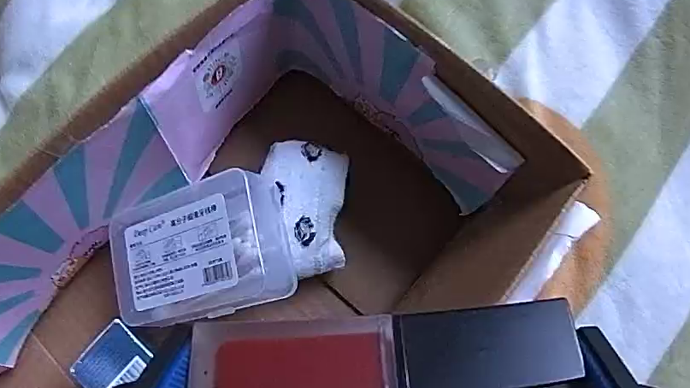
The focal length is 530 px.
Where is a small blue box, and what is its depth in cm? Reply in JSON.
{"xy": [113, 357], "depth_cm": 21.4}
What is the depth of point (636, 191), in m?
0.310
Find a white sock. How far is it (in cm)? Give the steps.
Position in the image: (310, 214)
Endpoints: (300, 280), (305, 141)
Apparent size = √((305 - 300)² + (280 - 141)²) = 139 px
Physical size ≈ 6.8 cm
Depth = focal length × physical size / apparent size = 530 × 6.8 / 139 = 25.9 cm
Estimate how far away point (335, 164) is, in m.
0.261
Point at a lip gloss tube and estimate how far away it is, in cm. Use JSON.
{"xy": [386, 364], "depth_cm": 10.1}
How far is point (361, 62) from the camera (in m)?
0.256
